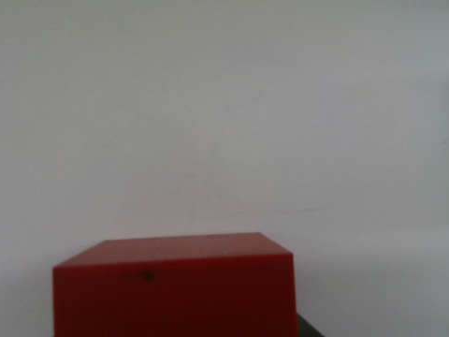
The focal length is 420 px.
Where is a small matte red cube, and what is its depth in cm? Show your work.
Pixel: (172, 286)
Edges: (52, 284), (294, 284)
Span in pixels = 294 - 52 = 242 px
True span ≈ 4.8 cm
Depth = focal length · true span / span in pixels = 420 · 4.8 / 242 = 8.3 cm
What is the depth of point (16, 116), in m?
0.120
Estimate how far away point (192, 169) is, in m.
0.122
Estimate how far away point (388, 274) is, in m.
0.123
